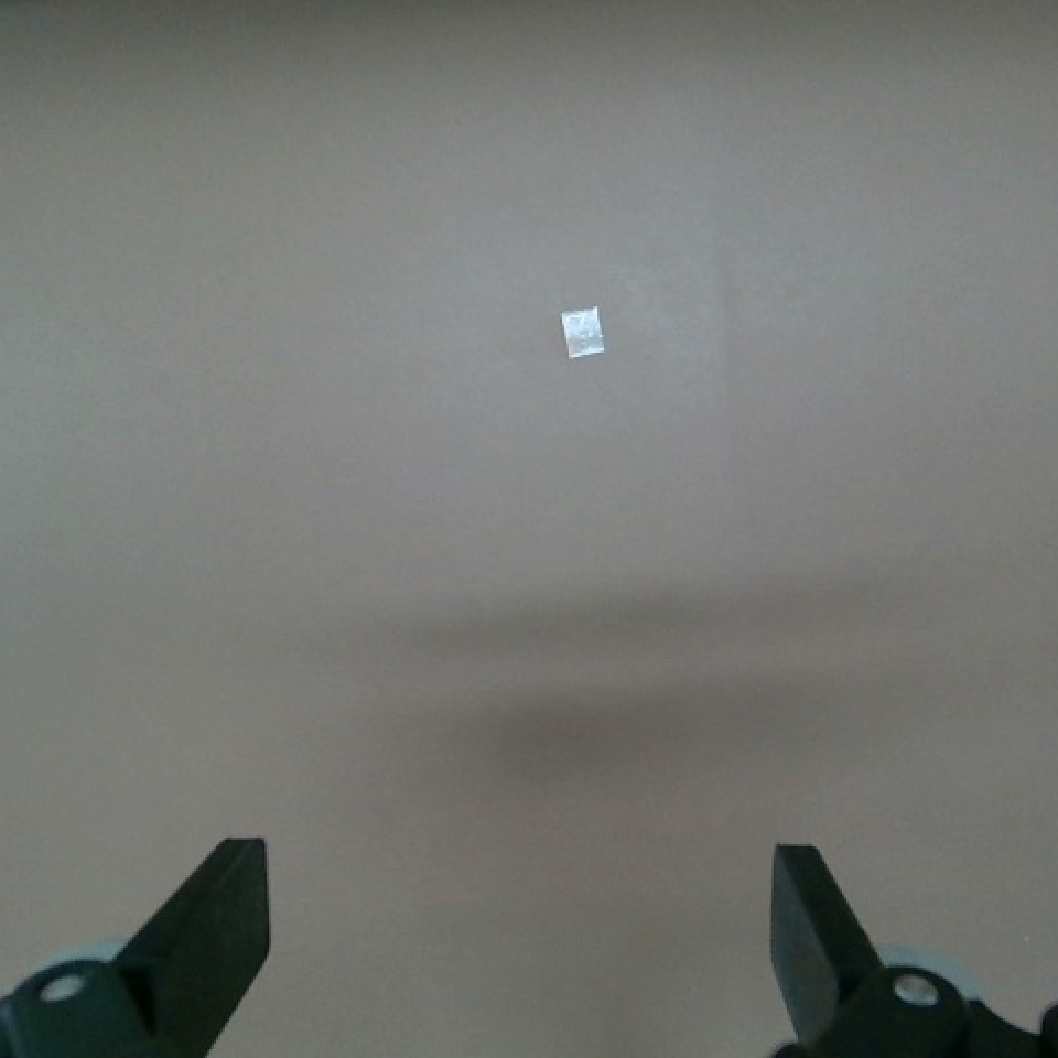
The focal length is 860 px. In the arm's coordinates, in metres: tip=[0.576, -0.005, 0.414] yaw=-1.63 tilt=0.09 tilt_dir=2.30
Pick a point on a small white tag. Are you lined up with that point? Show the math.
Small white tag: at (580, 325)
Where the gripper would land: (599, 537)
Gap right in the image: about -0.010 m
Gap up in the image: about 0.141 m
Image right, in the arm's axes = (cos(yaw), sin(yaw)) = (cos(-1.63), sin(-1.63)) = (-0.059, -0.998)
Image up, in the arm's axes = (-sin(yaw), cos(yaw)) = (0.998, -0.059)
Move = gap right * image right + gap up * image up = -0.010 * (-0.059, -0.998) + 0.141 * (0.998, -0.059) = (0.141, 0.002) m
Target = tip + move = (0.576, -0.005) + (0.141, 0.002) = (0.717, -0.003) m
Length of the move = sqrt(0.141^2 + 0.002^2) = 0.141 m
Lined up (within 0.02 m)? 0.141 >= 0.02, so no
